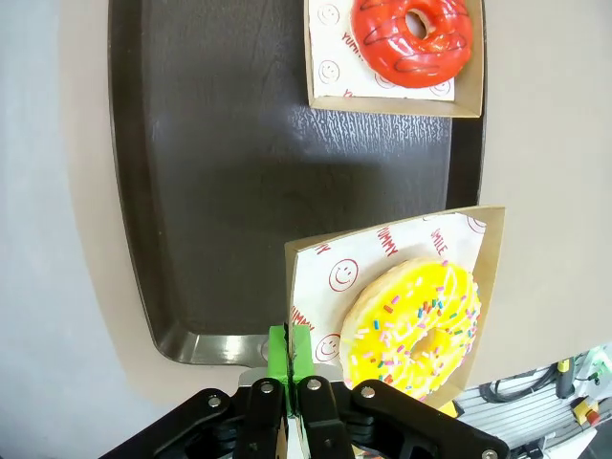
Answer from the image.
- Figure out whether the cardboard box at x=306, y=288 or the boxed red donut at x=411, y=36 is nearer the camera.
- The cardboard box
- Figure out whether point x=120, y=389 or the yellow donut at x=413, y=326 is nearer the camera.
- The yellow donut at x=413, y=326
- Figure out whether point x=120, y=46 or point x=261, y=328 is nearer the camera.
- Point x=120, y=46
- Figure out whether point x=139, y=125 or point x=118, y=410 is nearer the camera.
- Point x=139, y=125
- Figure out whether point x=275, y=77 or point x=225, y=251 is nearer the camera.
- Point x=275, y=77
- Work out how far the yellow donut at x=413, y=326 is from the boxed red donut at x=411, y=36. [meters]
- Around 0.184 metres
- How far do you reckon the cardboard box at x=306, y=288 is from point x=225, y=251, in meters?
- Around 0.162 metres
